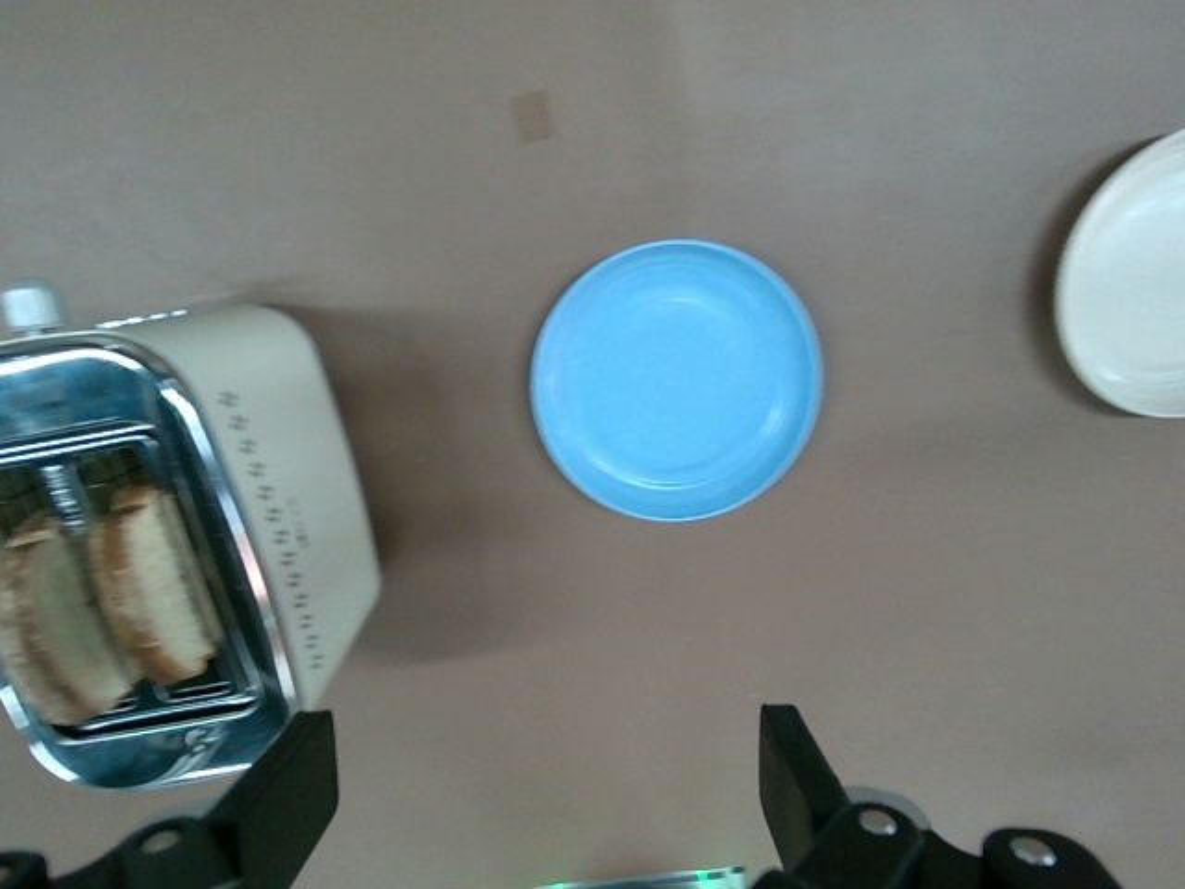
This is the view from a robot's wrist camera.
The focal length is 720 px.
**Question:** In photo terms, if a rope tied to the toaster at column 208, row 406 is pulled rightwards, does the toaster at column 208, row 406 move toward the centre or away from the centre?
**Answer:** toward the centre

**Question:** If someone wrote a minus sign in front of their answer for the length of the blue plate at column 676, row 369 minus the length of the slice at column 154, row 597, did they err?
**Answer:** yes

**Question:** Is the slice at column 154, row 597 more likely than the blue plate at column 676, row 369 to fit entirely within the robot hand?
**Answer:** yes

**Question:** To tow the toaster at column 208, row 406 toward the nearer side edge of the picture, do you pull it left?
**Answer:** yes

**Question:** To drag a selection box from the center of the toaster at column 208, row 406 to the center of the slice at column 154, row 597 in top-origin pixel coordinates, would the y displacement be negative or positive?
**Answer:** positive

